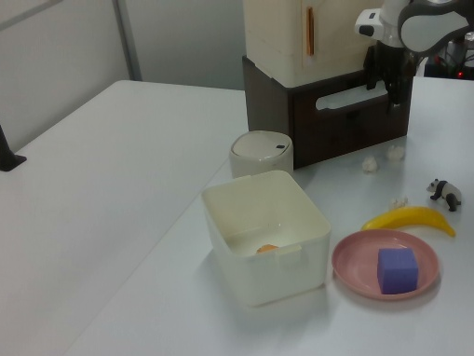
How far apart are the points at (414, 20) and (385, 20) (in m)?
0.145
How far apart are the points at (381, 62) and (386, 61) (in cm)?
1.5
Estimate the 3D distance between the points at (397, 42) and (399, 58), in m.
0.046
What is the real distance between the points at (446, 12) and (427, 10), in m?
0.034
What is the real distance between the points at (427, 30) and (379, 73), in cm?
27.9
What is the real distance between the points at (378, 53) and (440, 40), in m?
0.218
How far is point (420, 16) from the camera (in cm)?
99.9
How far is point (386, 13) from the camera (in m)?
1.131
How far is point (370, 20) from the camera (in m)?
1.167
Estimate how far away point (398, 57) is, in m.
1.192
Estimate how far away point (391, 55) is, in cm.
119.0
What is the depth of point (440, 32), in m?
0.994
